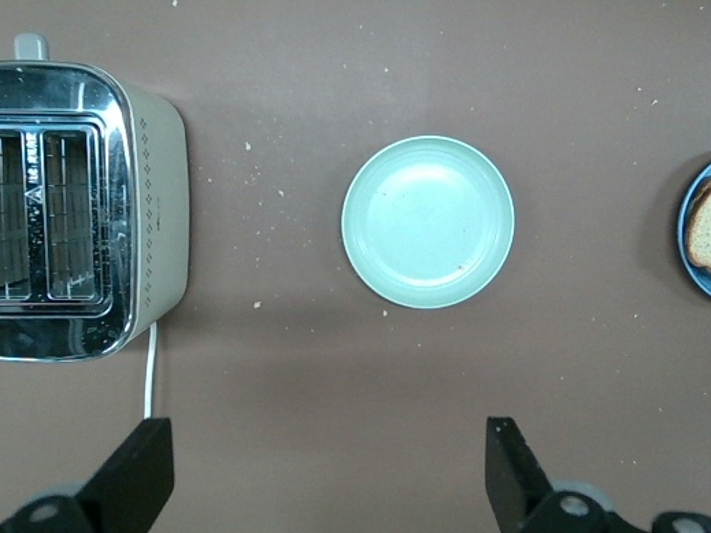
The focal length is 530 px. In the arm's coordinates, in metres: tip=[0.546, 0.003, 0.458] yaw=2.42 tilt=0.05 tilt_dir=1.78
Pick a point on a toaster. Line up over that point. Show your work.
Toaster: pixel (66, 188)
Where the gripper would land: (341, 238)
Offset right in the image: about -0.237 m
Offset up in the image: about 0.068 m
Image right, in the arm's axes = (cos(yaw), sin(yaw)) = (cos(2.42), sin(2.42)) = (-0.751, 0.661)
Image up, in the arm's axes = (-sin(yaw), cos(yaw)) = (-0.661, -0.751)
Move = offset right * image right + offset up * image up = -0.237 * (-0.751, 0.661) + 0.068 * (-0.661, -0.751) = (0.133, -0.208) m
Target = tip + move = (0.546, 0.003) + (0.133, -0.208) = (0.679, -0.205) m
Length of the move = sqrt(0.133^2 + (-0.208)^2) = 0.247 m
Already lined up (within 0.02 m)? 0.247 >= 0.02, so no
